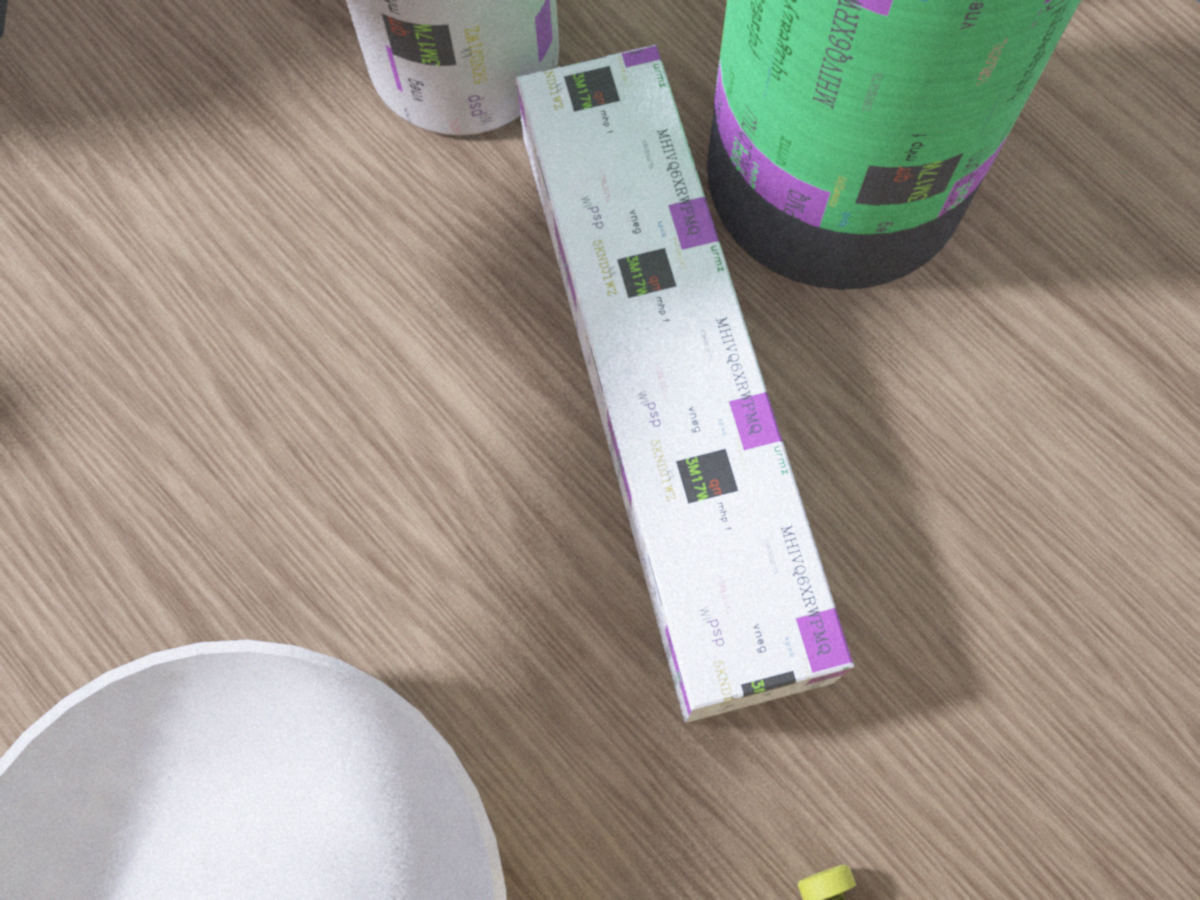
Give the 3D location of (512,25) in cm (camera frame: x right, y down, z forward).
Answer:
(-2.6, -12.8, 39.3)

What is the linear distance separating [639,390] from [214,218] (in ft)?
0.538

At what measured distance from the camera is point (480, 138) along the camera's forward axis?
44.2cm

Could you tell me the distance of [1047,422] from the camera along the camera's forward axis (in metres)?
0.410

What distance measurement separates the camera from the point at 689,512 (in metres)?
0.363

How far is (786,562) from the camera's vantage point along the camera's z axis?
1.177 ft

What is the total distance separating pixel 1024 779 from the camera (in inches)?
14.87

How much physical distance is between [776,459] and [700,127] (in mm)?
136

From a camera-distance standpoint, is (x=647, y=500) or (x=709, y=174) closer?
(x=647, y=500)

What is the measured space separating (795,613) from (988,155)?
139 mm

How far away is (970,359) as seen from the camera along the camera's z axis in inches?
16.40

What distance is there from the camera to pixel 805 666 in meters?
0.350

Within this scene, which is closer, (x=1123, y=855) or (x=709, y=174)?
(x=1123, y=855)

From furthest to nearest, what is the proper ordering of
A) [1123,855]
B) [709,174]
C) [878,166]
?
1. [709,174]
2. [1123,855]
3. [878,166]

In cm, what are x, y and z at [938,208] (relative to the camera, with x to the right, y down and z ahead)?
(9.9, -7.1, 38.0)

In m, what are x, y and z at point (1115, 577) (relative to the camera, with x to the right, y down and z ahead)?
(0.156, 0.039, 0.395)

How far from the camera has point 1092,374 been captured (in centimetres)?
41.5

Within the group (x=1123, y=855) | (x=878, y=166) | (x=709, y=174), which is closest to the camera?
(x=878, y=166)

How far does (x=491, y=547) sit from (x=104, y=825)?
13.5 centimetres

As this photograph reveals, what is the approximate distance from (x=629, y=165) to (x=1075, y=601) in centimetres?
18.9

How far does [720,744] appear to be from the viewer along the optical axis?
38.2 cm

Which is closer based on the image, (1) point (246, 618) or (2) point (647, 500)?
(2) point (647, 500)

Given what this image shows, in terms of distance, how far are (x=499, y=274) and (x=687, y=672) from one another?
0.151 metres
